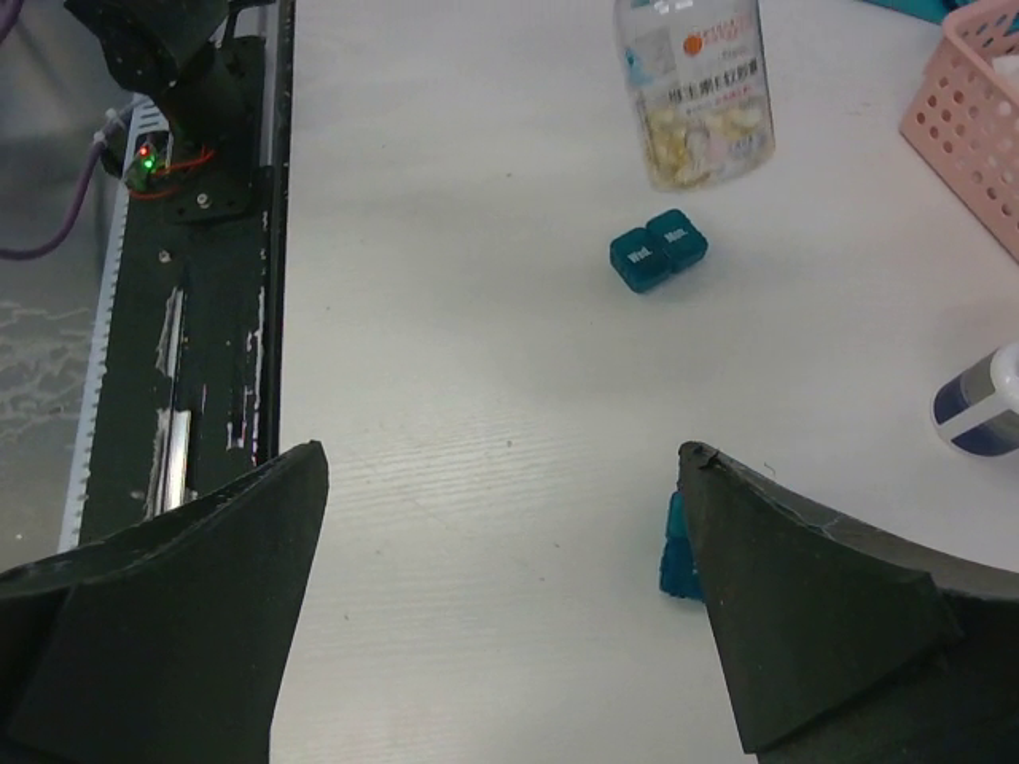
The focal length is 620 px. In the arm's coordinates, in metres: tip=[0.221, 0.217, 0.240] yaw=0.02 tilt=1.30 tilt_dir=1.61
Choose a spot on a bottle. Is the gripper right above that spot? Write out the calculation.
Bottle: pixel (691, 51)
Going straight down, the gripper lands at: (528, 570)
Error right in the image: about 0.064 m
Error up in the image: about 0.143 m
Image right, in the arm's axes = (cos(yaw), sin(yaw)) = (cos(0.02), sin(0.02)) = (1.000, 0.020)
Image up, in the arm's axes = (-sin(yaw), cos(yaw)) = (-0.020, 1.000)
Move = error right * image right + error up * image up = 0.064 * (1.000, 0.020) + 0.143 * (-0.020, 1.000) = (0.061, 0.144) m
Target = tip + move = (0.221, 0.217) + (0.061, 0.144) = (0.282, 0.361) m
Distance to move = sqrt(0.061^2 + 0.144^2) = 0.156 m
Lined up (within 0.02 m)? 0.156 >= 0.02, so no
